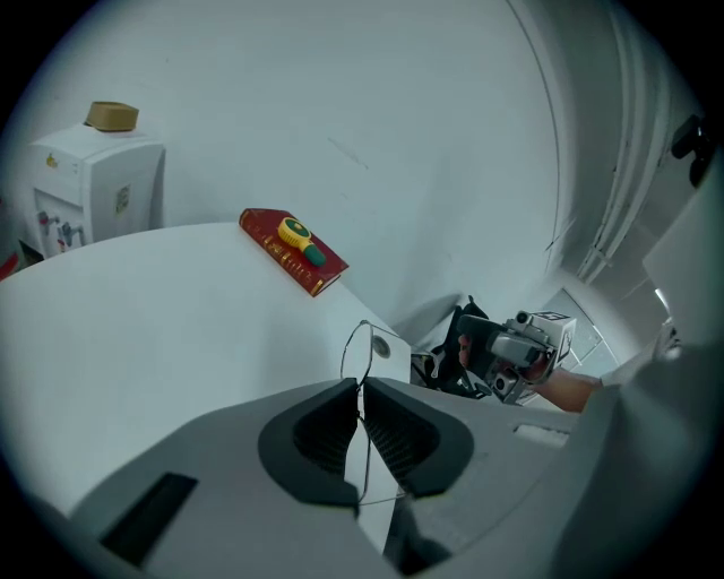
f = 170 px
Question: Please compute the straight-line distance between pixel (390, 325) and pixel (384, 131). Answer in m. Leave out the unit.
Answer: 1.175

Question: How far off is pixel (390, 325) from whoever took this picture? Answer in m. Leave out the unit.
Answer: 1.293

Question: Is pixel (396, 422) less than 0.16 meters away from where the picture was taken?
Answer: yes

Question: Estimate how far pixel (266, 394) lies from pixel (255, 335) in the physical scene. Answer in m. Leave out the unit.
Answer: 0.091

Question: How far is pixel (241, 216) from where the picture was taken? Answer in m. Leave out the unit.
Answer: 0.354

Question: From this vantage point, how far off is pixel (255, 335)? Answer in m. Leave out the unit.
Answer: 0.235

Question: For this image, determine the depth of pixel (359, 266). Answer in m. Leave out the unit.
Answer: 0.793

